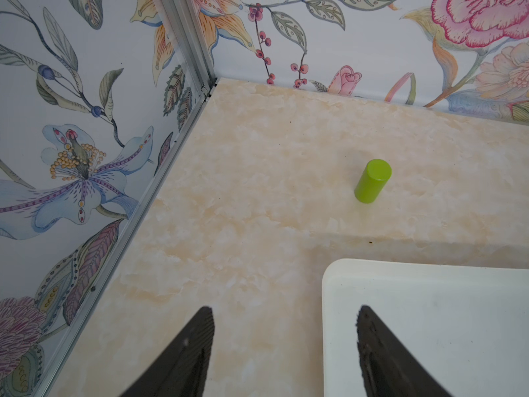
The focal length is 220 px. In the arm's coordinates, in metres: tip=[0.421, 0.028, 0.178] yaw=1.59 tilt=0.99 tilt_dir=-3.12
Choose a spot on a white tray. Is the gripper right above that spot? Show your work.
White tray: at (469, 326)
Spot straight below the gripper: (289, 325)
Gap right in the image ≈ 0.192 m
Gap up in the image ≈ -0.003 m
Image right, in the arm's axes = (cos(yaw), sin(yaw)) = (cos(1.59), sin(1.59)) = (-0.019, 1.000)
Image up, in the arm's axes = (-sin(yaw), cos(yaw)) = (-1.000, -0.019)
Move = gap right × image right + gap up × image up = 0.192 × (-0.019, 1.000) + (-0.003) × (-1.000, -0.019) = (-0.001, 0.192) m
Target = tip + move = (0.421, 0.028) + (-0.001, 0.192) = (0.420, 0.220) m
Distance to move = √((-0.001)² + 0.192²) = 0.192 m
Lined up (within 0.02 m)? 0.192 ≥ 0.02, so no
